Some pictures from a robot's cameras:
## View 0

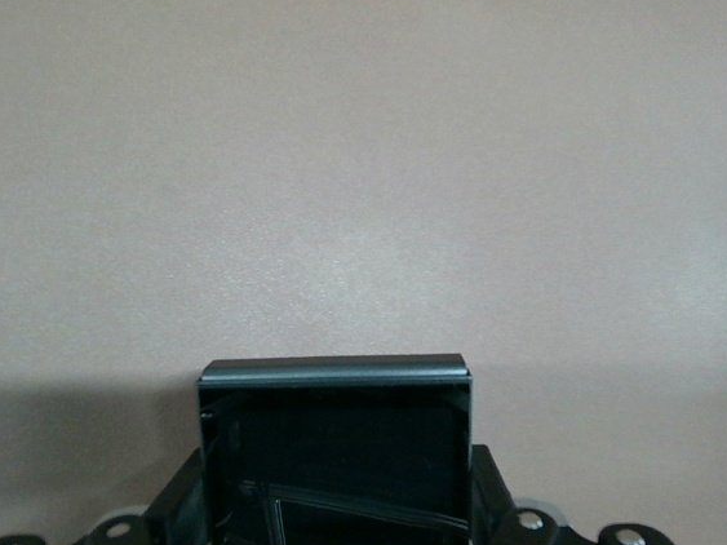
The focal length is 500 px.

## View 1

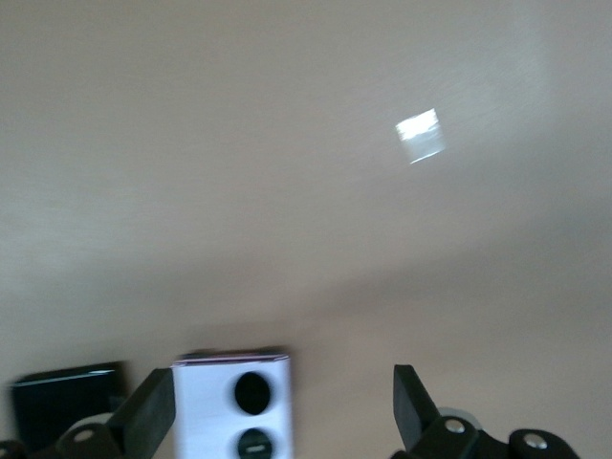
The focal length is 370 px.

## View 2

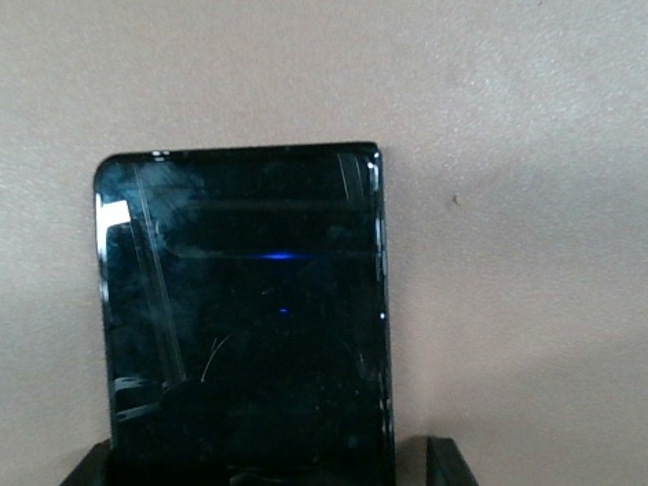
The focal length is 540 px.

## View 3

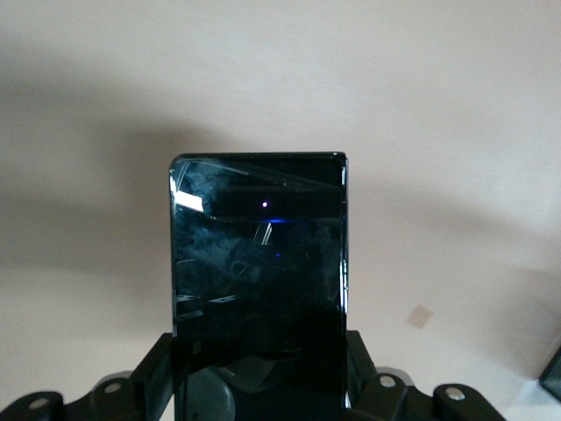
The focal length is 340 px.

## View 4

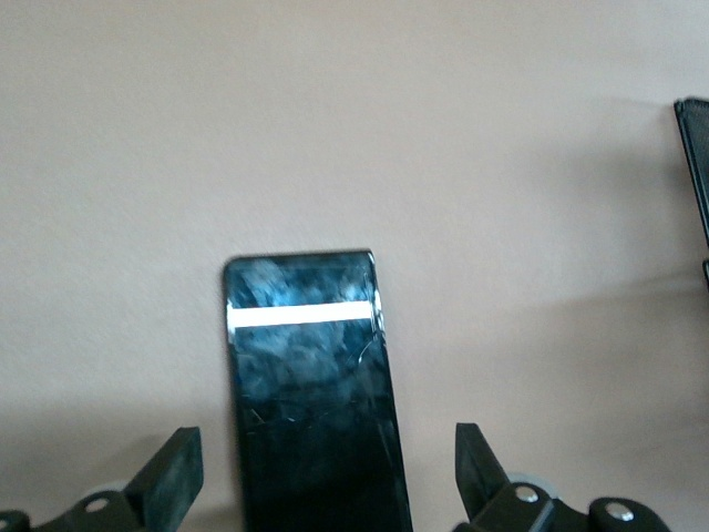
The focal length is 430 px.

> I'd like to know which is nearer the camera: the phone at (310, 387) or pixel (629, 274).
the phone at (310, 387)
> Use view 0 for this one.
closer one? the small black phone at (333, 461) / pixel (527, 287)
the small black phone at (333, 461)
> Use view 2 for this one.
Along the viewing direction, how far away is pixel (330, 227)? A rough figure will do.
roughly 0.13m
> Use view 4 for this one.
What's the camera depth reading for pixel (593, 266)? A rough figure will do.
roughly 0.28m
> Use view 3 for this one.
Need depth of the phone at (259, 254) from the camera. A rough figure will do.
roughly 0.13m
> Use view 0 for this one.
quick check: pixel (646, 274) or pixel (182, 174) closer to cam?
pixel (182, 174)
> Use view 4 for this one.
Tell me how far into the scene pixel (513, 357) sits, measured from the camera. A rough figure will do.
roughly 0.24m
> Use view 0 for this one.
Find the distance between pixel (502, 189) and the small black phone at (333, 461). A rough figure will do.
roughly 0.13m
